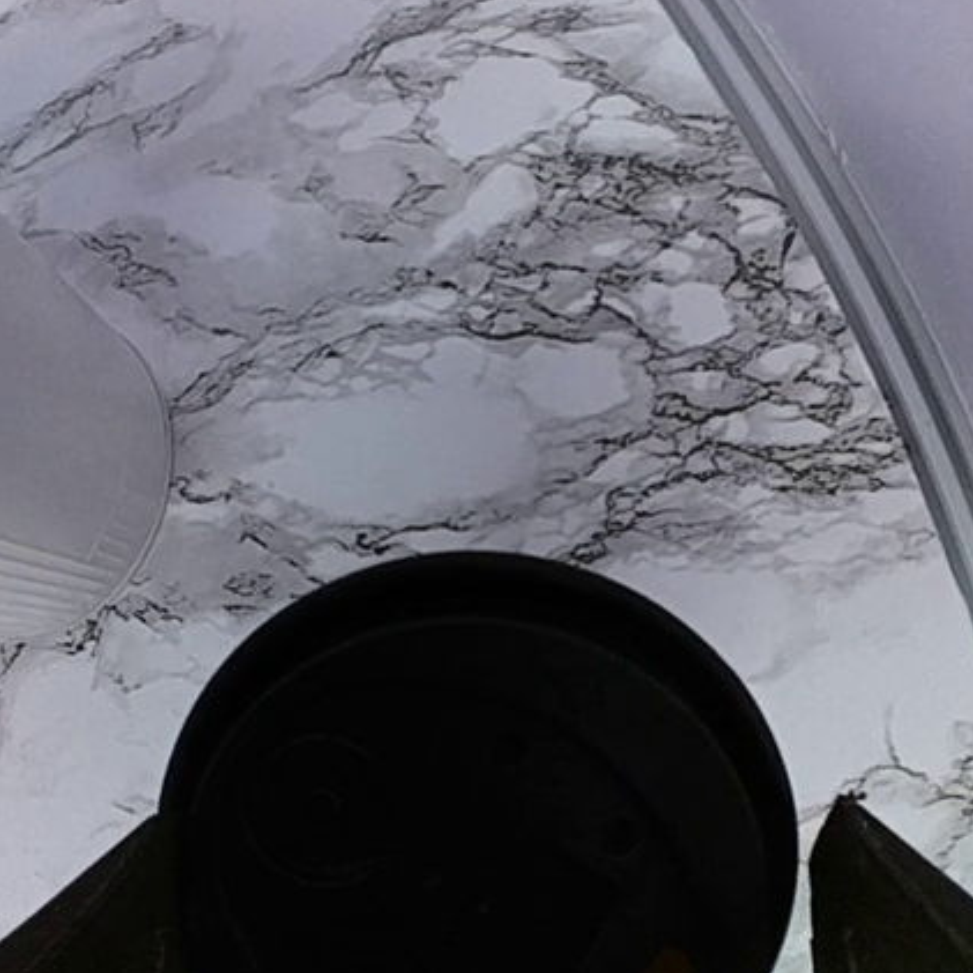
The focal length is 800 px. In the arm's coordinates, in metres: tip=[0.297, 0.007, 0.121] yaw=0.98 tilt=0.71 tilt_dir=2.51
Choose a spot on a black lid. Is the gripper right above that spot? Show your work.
Black lid: pixel (477, 791)
Where the gripper would land: (505, 866)
Error right in the image ~ -0.004 m
Error up in the image ~ 0.011 m
Image right, in the arm's axes = (cos(yaw), sin(yaw)) = (cos(0.98), sin(0.98)) = (0.557, 0.830)
Image up, in the arm's axes = (-sin(yaw), cos(yaw)) = (-0.830, 0.557)
Move = error right * image right + error up * image up = -0.004 * (0.557, 0.830) + 0.011 * (-0.830, 0.557) = (-0.011, 0.003) m
Target = tip + move = (0.297, 0.007) + (-0.011, 0.003) = (0.286, 0.010) m
Length of the move = sqrt((-0.011)**2 + 0.003**2) = 0.011 m
Lined up (within 0.02 m)? 0.011 < 0.02, so yes
